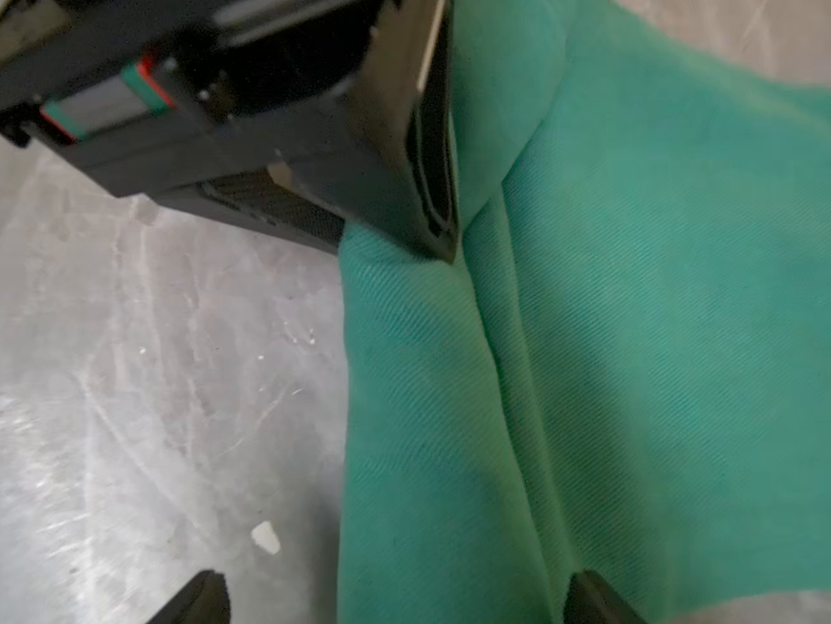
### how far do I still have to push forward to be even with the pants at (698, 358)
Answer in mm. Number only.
84

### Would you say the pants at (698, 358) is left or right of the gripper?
right

